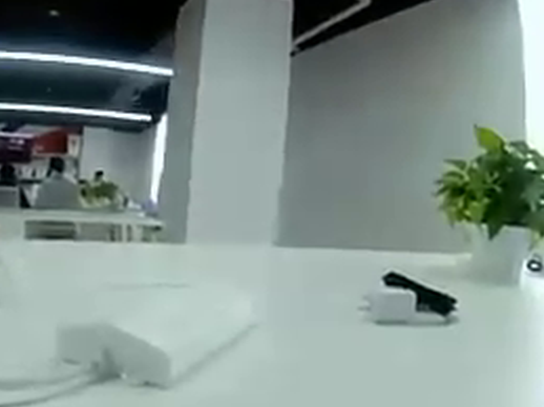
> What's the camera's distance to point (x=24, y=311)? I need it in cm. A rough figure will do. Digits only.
36
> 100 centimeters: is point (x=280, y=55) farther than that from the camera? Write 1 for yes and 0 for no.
1
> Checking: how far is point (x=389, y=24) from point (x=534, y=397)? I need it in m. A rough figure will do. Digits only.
3.36
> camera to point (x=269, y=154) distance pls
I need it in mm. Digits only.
3140
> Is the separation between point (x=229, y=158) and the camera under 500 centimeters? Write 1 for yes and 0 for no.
1
